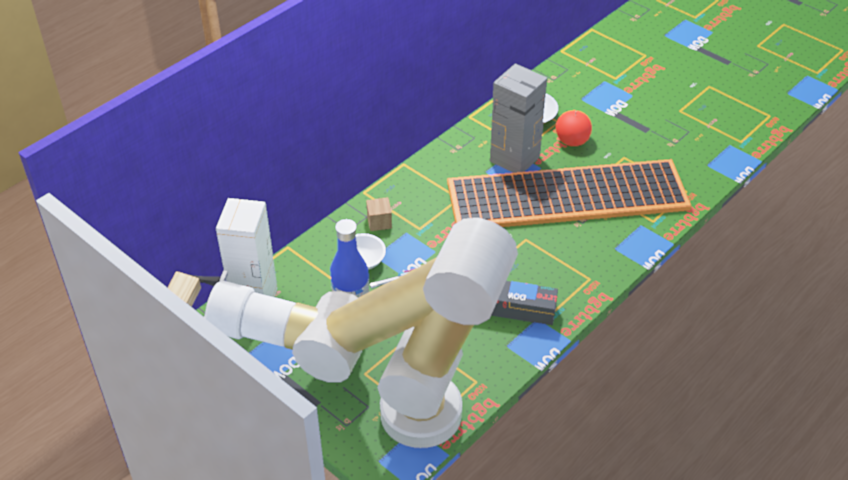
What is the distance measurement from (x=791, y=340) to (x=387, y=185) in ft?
4.17

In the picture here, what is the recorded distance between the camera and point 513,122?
80.74 inches

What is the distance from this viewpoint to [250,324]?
171.4 centimetres

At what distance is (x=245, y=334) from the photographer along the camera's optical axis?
172.9 cm

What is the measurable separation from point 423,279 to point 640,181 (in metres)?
0.74

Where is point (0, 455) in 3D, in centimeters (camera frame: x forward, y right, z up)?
(258.4, -97.8, -49.8)

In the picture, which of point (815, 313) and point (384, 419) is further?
point (815, 313)

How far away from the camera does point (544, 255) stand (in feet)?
6.50

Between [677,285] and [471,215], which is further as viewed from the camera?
[677,285]

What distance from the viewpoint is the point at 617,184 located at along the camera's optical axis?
82.31 inches

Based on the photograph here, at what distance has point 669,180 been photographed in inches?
82.42

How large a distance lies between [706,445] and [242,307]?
1339 millimetres

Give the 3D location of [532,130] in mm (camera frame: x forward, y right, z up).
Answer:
(2080, 202, 204)

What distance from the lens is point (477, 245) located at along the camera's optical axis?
1.44 metres

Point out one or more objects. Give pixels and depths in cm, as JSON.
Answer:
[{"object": "cube", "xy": [379, 214], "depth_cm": 200.0}, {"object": "box", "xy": [247, 246], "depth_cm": 176.0}]

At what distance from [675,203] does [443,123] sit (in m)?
0.90

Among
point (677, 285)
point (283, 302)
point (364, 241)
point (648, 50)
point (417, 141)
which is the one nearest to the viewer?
point (283, 302)

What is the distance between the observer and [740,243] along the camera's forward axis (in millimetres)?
3055
